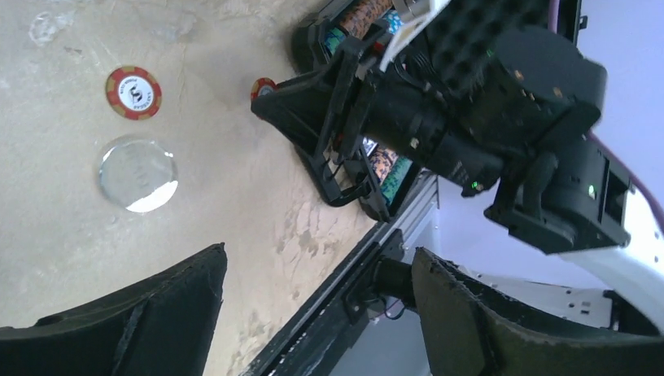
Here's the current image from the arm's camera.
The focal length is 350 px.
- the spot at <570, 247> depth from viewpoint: 9.3 in
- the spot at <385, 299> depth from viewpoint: 23.9 in
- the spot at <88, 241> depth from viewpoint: 10.2 in
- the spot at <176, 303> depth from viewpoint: 3.9 in
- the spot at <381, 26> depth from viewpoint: 10.4 in
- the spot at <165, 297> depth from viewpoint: 3.6 in
